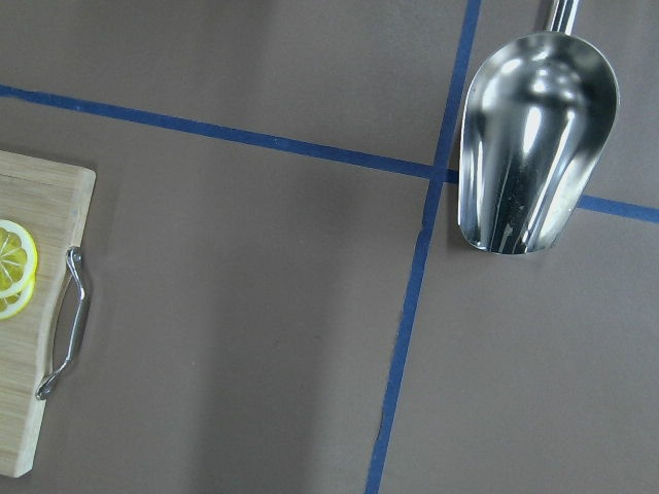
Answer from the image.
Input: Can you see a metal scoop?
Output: yep
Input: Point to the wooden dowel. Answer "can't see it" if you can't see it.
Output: can't see it
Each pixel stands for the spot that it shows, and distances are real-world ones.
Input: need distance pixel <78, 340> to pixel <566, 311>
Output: Around 37.0 cm.
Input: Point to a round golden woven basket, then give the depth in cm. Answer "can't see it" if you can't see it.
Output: can't see it
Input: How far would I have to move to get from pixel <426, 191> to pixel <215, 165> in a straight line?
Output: Somewhere around 16.3 cm.
